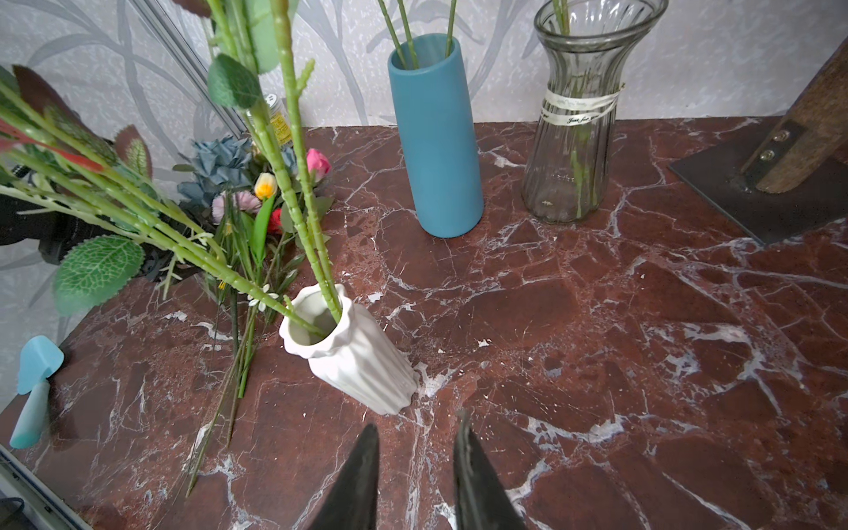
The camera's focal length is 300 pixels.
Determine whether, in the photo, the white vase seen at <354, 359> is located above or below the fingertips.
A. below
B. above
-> B
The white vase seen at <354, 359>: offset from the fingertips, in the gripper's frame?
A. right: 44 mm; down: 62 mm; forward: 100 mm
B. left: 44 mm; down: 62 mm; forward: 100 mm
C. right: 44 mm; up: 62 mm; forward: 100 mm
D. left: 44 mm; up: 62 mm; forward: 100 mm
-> B
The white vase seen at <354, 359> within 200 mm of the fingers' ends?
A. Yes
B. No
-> A
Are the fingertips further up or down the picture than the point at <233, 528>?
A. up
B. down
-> A
